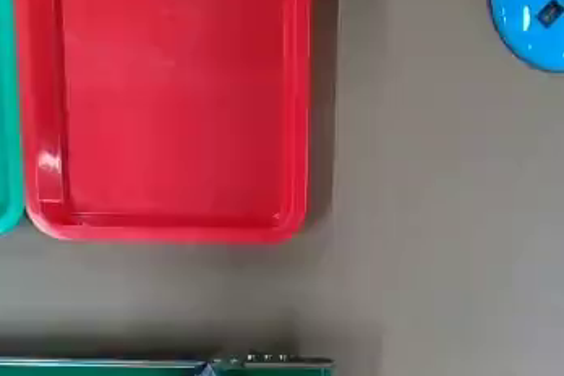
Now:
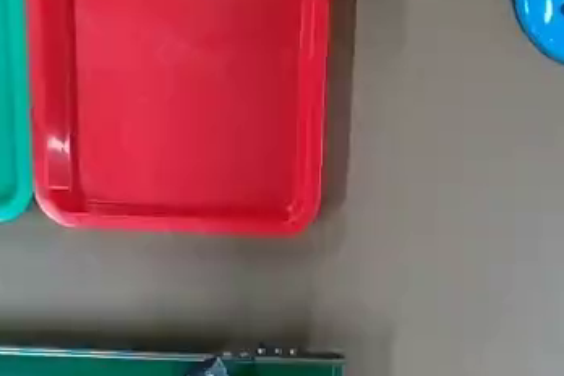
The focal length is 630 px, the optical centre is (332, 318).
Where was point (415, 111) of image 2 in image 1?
[398, 118]
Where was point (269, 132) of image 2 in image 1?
[256, 142]
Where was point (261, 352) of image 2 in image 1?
[251, 358]
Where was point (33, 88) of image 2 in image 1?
[24, 104]
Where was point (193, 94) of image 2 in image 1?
[181, 107]
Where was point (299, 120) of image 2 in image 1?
[284, 130]
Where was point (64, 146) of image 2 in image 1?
[55, 161]
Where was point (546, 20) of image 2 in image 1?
[524, 28]
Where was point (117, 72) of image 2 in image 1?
[106, 87]
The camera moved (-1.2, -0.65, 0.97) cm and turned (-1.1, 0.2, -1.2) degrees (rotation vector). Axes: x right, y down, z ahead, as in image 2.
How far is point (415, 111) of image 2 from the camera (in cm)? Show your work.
Match in image 1: (398, 118)
Lens distortion: small
Corrected for the turn = (398, 118) rotated by (1.1, -0.2, 1.2) degrees = (401, 106)
Shift in x = 401 - 415 = -14 px
Pixels from centre = 401 - 332 = 69 px
Depth = (focal length × move right - pixels from centre × move ahead) / shift = (630 × (-1.2) - 69 × 0.97) / (-14) = (-756 - 66.93) / (-14) = -822.93 / (-14) = 58.8 cm
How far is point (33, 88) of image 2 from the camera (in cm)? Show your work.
Match in image 1: (24, 104)
Lens distortion: small
Corrected for the turn = (24, 104) rotated by (1.1, -0.2, 1.2) degrees = (24, 84)
Shift in x = 24 - 33 = -9 px, too small to triangulate
Estimated depth ≈ 55.2 cm
